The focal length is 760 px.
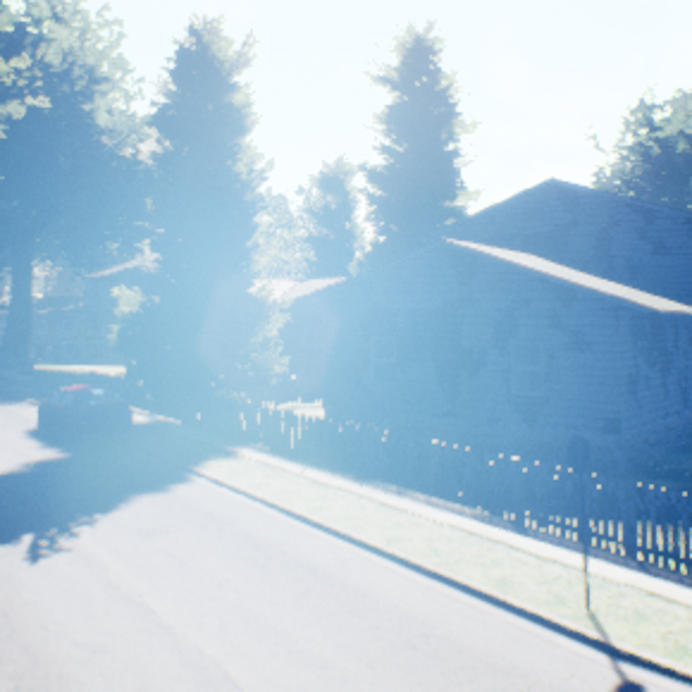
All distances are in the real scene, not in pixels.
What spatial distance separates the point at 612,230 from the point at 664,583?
21528 millimetres

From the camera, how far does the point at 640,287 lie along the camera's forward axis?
30.1 meters

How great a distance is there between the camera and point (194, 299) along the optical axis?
29411mm

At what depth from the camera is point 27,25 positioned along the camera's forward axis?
51.4 m

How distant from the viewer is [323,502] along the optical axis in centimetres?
1772

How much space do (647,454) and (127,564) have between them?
58.9 ft

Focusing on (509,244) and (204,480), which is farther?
(509,244)

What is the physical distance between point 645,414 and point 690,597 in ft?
41.9

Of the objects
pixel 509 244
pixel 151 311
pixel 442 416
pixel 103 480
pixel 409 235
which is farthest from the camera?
pixel 409 235

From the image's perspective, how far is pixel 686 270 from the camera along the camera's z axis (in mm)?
30471

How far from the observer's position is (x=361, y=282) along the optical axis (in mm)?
27079

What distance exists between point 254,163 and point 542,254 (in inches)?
525

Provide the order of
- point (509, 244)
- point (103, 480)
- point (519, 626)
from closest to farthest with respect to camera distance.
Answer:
point (519, 626)
point (103, 480)
point (509, 244)

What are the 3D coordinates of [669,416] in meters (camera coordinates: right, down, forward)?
(10.54, 1.98, 26.79)

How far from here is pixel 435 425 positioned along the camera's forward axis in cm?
2576

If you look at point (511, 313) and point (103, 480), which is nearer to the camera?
point (103, 480)

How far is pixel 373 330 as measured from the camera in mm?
26870

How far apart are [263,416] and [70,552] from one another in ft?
38.0

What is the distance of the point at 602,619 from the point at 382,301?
52.9ft

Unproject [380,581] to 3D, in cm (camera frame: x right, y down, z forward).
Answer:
(50, 350, 1309)

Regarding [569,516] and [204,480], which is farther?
[204,480]

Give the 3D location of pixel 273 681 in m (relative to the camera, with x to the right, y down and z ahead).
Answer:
(-0.86, 3.62, 9.54)

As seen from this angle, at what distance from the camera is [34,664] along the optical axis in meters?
9.70
